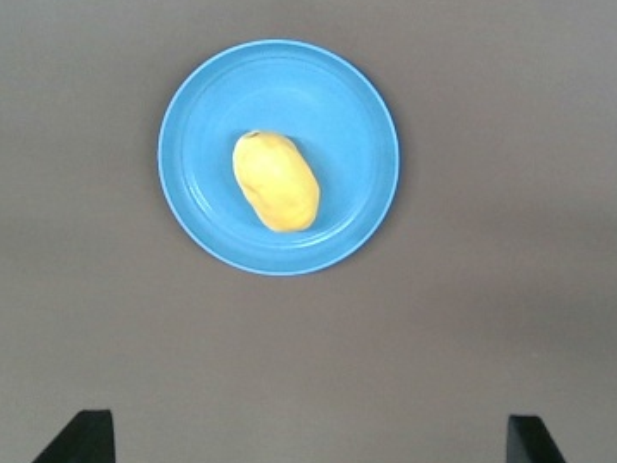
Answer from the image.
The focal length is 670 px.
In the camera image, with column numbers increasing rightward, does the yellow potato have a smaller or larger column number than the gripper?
smaller
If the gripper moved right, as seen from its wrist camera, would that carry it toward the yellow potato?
no
